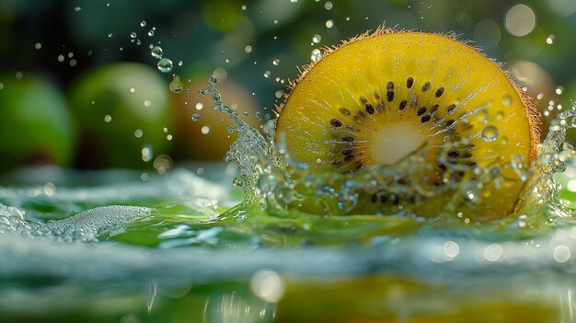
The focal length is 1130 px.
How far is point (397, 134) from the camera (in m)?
0.25
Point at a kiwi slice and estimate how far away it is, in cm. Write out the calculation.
Location: (412, 116)
Edge pixels: (291, 92), (537, 142)
Size in pixels = √((537 - 291)² + (142 - 92)²) = 251 px
Actual size ≈ 5.5 cm
Distance from the camera = focal length × actual size / size in pixels = 1130 × 5.5 / 251 = 24.8 cm
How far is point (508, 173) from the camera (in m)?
0.24
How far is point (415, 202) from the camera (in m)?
0.23
